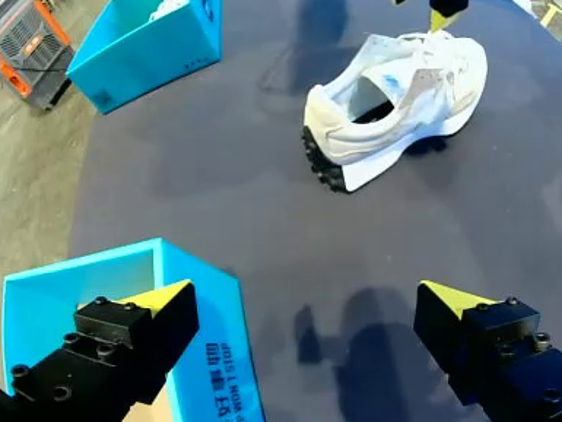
Query: Ranking the spot at 473,345 and the spot at 384,244 by distance from the camera, which comes out farther?
[A] the spot at 473,345
[B] the spot at 384,244
Result: B
Query: What distance is the spot at 50,117 from the camera at?
[A] 344 cm
[B] 240 cm
[C] 167 cm
[D] 492 cm
Result: B
Query: What depth would a depth sensor at the camera report for the spot at 221,53?
[A] 118 cm
[B] 54 cm
Result: B
Query: How far is the spot at 359,305 from where the picture was taken?
[A] 16 cm
[B] 30 cm
Result: B
